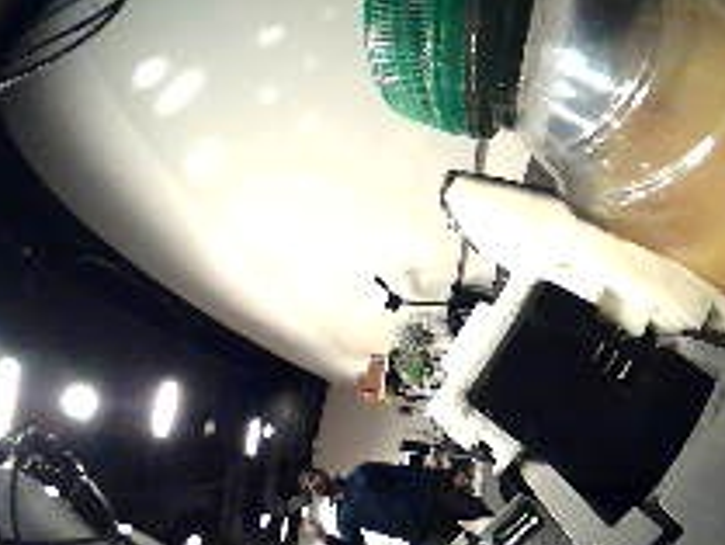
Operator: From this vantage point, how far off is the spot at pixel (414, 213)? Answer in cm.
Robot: From the lens, the spot at pixel (414, 213) is about 100.4 cm away.
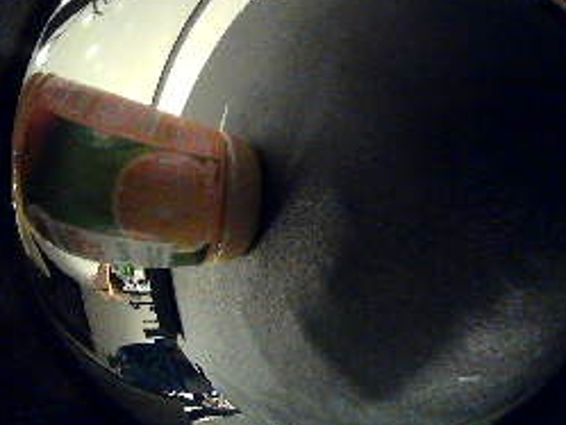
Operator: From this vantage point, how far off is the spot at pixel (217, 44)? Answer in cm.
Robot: From the lens, the spot at pixel (217, 44) is about 41.2 cm away.
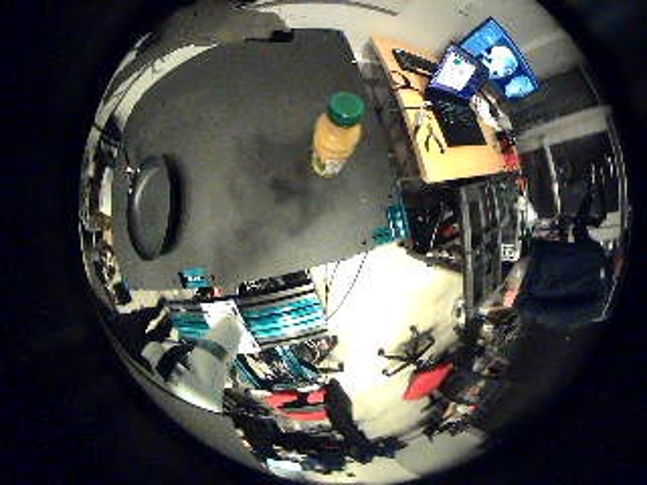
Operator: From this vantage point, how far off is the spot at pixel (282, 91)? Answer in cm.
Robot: From the lens, the spot at pixel (282, 91) is about 32.1 cm away.
